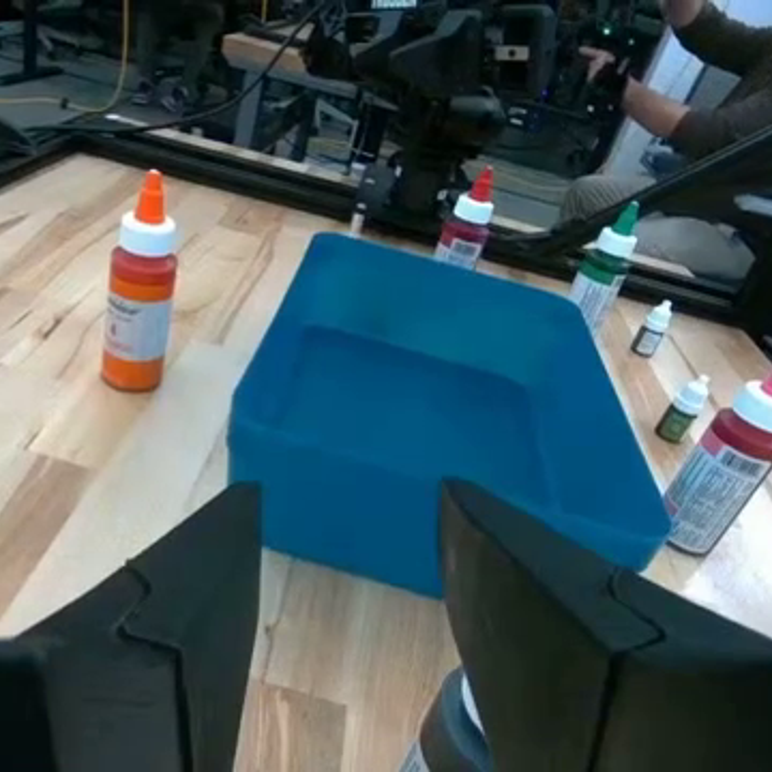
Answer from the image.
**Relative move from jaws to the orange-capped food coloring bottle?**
Left 8.7 centimetres, up 0.1 centimetres, forward 25.7 centimetres

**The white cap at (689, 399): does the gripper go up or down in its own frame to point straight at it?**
Down

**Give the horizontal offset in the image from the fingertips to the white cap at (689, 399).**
Right 25.8 centimetres

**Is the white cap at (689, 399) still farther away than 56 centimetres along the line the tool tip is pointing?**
No

